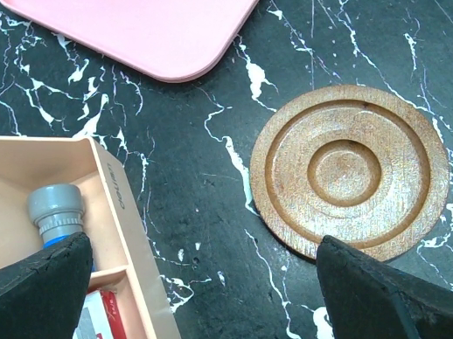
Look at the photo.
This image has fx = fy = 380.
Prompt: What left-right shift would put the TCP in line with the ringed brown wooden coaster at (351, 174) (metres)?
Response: Close to 0.085 metres right.

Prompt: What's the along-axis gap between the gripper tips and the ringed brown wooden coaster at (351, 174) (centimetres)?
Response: I'd say 6.9 centimetres.

